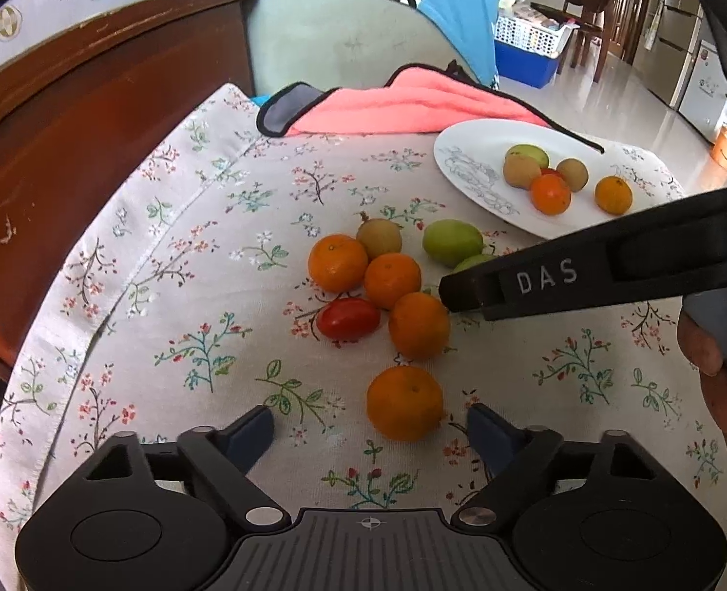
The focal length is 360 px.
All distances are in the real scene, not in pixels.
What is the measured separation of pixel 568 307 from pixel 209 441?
0.105 m

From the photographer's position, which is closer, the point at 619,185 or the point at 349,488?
the point at 349,488

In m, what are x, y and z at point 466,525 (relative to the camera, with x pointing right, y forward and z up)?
(0.019, 0.056, -0.042)

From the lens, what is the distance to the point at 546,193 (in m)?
0.232

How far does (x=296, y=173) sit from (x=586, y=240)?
0.252 m

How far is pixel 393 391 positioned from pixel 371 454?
3.3 cm

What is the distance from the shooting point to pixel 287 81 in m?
0.432

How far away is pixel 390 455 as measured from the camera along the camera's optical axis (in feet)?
0.485

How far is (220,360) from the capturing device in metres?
0.177

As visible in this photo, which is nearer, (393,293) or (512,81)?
(393,293)

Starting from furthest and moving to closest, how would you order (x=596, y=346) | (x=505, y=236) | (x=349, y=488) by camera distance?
(x=505, y=236)
(x=596, y=346)
(x=349, y=488)

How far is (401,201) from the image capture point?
254 mm

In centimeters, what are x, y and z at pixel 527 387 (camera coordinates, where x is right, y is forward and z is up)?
(8.2, 16.5, -4.5)

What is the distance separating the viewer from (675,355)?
17.2cm

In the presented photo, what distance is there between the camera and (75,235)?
0.679ft

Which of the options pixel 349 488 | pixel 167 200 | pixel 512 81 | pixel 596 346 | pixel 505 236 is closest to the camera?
pixel 349 488

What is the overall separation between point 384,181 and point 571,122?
1391mm

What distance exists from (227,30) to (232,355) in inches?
15.30

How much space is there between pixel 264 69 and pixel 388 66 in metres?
0.171

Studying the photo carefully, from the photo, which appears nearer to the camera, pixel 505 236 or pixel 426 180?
pixel 505 236

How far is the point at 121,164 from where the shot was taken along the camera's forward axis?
0.240 meters

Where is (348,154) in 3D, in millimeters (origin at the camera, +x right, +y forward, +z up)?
(-13, 305, 124)

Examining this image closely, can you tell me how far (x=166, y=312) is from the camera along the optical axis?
19.9cm
